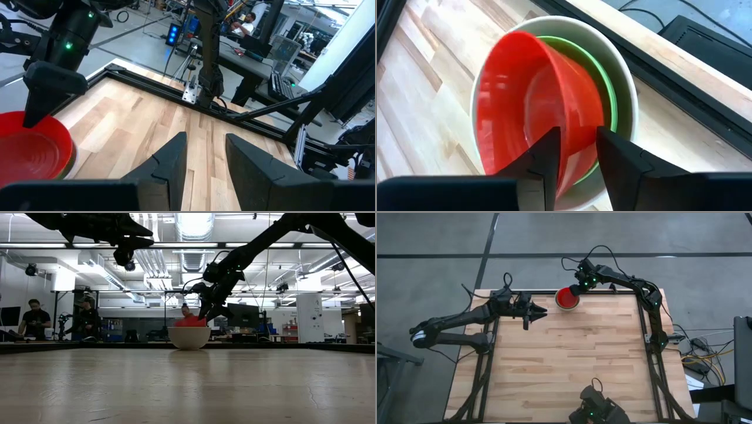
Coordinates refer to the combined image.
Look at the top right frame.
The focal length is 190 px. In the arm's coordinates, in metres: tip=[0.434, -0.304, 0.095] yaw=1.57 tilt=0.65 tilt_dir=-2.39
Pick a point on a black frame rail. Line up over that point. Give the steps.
Black frame rail: at (676, 87)
Where the gripper would land: (582, 137)
Offset right in the image ≈ 0.053 m
Offset up in the image ≈ 0.039 m
Image right, in the arm's axes = (cos(yaw), sin(yaw)) = (cos(1.57), sin(1.57)) = (0.001, 1.000)
Image up, in the arm's axes = (-sin(yaw), cos(yaw)) = (-1.000, 0.001)
Move = offset right * image right + offset up * image up = 0.053 * (0.001, 1.000) + 0.039 * (-1.000, 0.001) = (-0.039, 0.053) m
Goal = tip + move = (0.434, -0.304) + (-0.039, 0.053) = (0.395, -0.251) m
Length of the move = sqrt((-0.039)^2 + 0.053^2) = 0.066 m
Lined up before moving (within 0.02 m)? 0.066 >= 0.02, so no
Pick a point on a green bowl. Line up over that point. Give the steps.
Green bowl: at (610, 96)
Where the gripper would land: (582, 137)
Offset right in the image ≈ 0.011 m
Offset up in the image ≈ 0.026 m
Image right, in the arm's axes = (cos(yaw), sin(yaw)) = (cos(1.57), sin(1.57)) = (0.001, 1.000)
Image up, in the arm's axes = (-sin(yaw), cos(yaw)) = (-1.000, 0.001)
Move = offset right * image right + offset up * image up = 0.011 * (0.001, 1.000) + 0.026 * (-1.000, 0.001) = (-0.026, 0.011) m
Goal = tip + move = (0.434, -0.304) + (-0.026, 0.011) = (0.408, -0.293) m
Length of the move = sqrt((-0.026)^2 + 0.011^2) = 0.028 m
Lined up before moving (within 0.02 m)? 0.028 >= 0.02, so no
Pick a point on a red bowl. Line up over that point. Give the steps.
Red bowl: at (530, 100)
Where the gripper would land: (582, 137)
Offset right in the image ≈ -0.065 m
Offset up in the image ≈ 0.030 m
Image right, in the arm's axes = (cos(yaw), sin(yaw)) = (cos(1.57), sin(1.57)) = (0.001, 1.000)
Image up, in the arm's axes = (-sin(yaw), cos(yaw)) = (-1.000, 0.001)
Move = offset right * image right + offset up * image up = -0.065 * (0.001, 1.000) + 0.030 * (-1.000, 0.001) = (-0.030, -0.065) m
Goal = tip + move = (0.434, -0.304) + (-0.030, -0.065) = (0.404, -0.369) m
Length of the move = sqrt((-0.030)^2 + (-0.065)^2) = 0.072 m
Lined up before moving (within 0.02 m)? 0.072 >= 0.02, so no
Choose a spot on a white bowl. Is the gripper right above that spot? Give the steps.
White bowl: at (626, 88)
Where the gripper would land: (582, 137)
Offset right in the image ≈ 0.022 m
Offset up in the image ≈ 0.030 m
Image right, in the arm's axes = (cos(yaw), sin(yaw)) = (cos(1.57), sin(1.57)) = (0.001, 1.000)
Image up, in the arm's axes = (-sin(yaw), cos(yaw)) = (-1.000, 0.001)
Move = offset right * image right + offset up * image up = 0.022 * (0.001, 1.000) + 0.030 * (-1.000, 0.001) = (-0.030, 0.022) m
Goal = tip + move = (0.434, -0.304) + (-0.030, 0.022) = (0.404, -0.282) m
Length of the move = sqrt((-0.030)^2 + 0.022^2) = 0.037 m
Lined up (within 0.02 m)? 0.037 >= 0.02, so no
